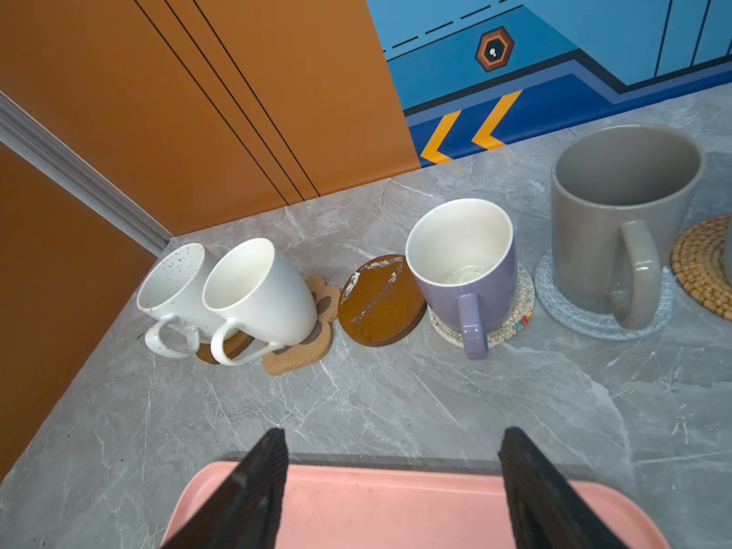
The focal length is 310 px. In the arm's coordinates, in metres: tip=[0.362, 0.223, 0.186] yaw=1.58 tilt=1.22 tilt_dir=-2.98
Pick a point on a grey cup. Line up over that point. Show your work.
Grey cup: at (627, 175)
Going straight down, the gripper lands at: (486, 505)
Gap right in the image ≈ 0.152 m
Gap up in the image ≈ 0.173 m
Image right, in the arm's axes = (cos(yaw), sin(yaw)) = (cos(1.58), sin(1.58)) = (-0.009, 1.000)
Image up, in the arm's axes = (-sin(yaw), cos(yaw)) = (-1.000, -0.009)
Move = gap right × image right + gap up × image up = 0.152 × (-0.009, 1.000) + 0.173 × (-1.000, -0.009) = (-0.174, 0.150) m
Target = tip + move = (0.362, 0.223) + (-0.174, 0.150) = (0.188, 0.373) m
Length of the move = √((-0.174)² + 0.150²) = 0.230 m
Already lined up (within 0.02 m)? 0.230 ≥ 0.02, so no
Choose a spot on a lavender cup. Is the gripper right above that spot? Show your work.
Lavender cup: at (459, 243)
Going straight down, the gripper lands at: (486, 505)
Gap right in the image ≈ 0.019 m (measured in the arm's xy plane; from this camera angle, the point appears left of the landing spot)
Gap up in the image ≈ 0.188 m
Image right, in the arm's axes = (cos(yaw), sin(yaw)) = (cos(1.58), sin(1.58)) = (-0.009, 1.000)
Image up, in the arm's axes = (-sin(yaw), cos(yaw)) = (-1.000, -0.009)
Move = gap right × image right + gap up × image up = 0.019 × (-0.009, 1.000) + 0.188 × (-1.000, -0.009) = (-0.188, 0.017) m
Target = tip + move = (0.362, 0.223) + (-0.188, 0.017) = (0.174, 0.240) m
Length of the move = √((-0.188)² + 0.017²) = 0.189 m
Lined up (within 0.02 m)? 0.189 ≥ 0.02, so no
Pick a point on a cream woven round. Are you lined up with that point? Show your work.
Cream woven round: at (698, 262)
Going straight down, the gripper lands at: (486, 505)
Gap right in the image ≈ 0.203 m
Gap up in the image ≈ 0.145 m
Image right, in the arm's axes = (cos(yaw), sin(yaw)) = (cos(1.58), sin(1.58)) = (-0.009, 1.000)
Image up, in the arm's axes = (-sin(yaw), cos(yaw)) = (-1.000, -0.009)
Move = gap right × image right + gap up × image up = 0.203 × (-0.009, 1.000) + 0.145 × (-1.000, -0.009) = (-0.147, 0.202) m
Target = tip + move = (0.362, 0.223) + (-0.147, 0.202) = (0.215, 0.425) m
Length of the move = √((-0.147)² + 0.202²) = 0.250 m
Lined up (within 0.02 m)? 0.250 ≥ 0.02, so no
